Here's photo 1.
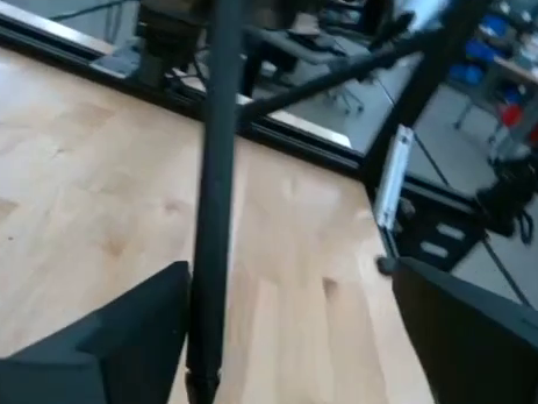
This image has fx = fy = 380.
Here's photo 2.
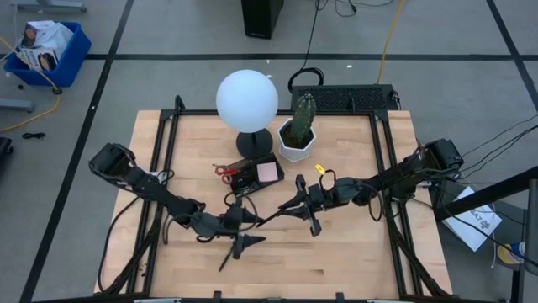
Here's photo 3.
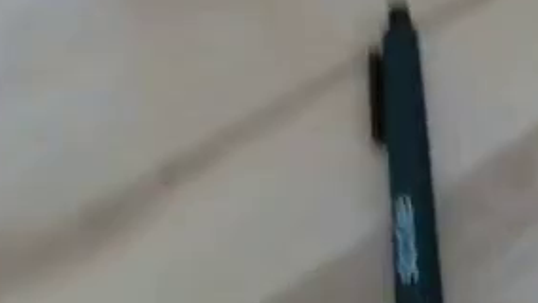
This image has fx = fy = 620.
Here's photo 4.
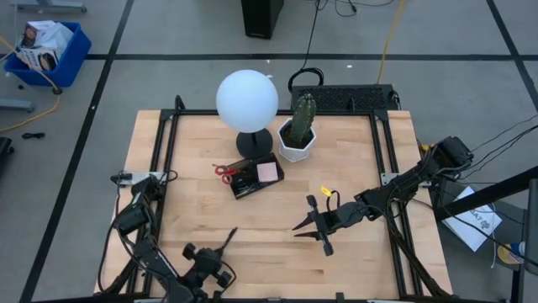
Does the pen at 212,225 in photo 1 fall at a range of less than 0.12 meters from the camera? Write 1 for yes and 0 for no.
1
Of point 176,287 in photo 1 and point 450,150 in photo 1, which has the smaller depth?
Point 176,287 in photo 1.
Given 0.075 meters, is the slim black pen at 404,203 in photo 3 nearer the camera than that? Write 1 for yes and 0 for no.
0
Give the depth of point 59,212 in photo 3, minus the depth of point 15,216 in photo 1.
-0.119 meters.
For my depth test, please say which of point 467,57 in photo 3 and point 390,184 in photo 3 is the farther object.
Point 467,57 in photo 3.
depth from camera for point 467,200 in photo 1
0.663 meters.
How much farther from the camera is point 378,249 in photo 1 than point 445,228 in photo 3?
0.324 meters.
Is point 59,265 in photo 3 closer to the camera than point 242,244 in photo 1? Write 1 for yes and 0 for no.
1
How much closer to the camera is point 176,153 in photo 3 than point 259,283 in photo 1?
0.162 meters.
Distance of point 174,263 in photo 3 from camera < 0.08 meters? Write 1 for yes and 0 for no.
0
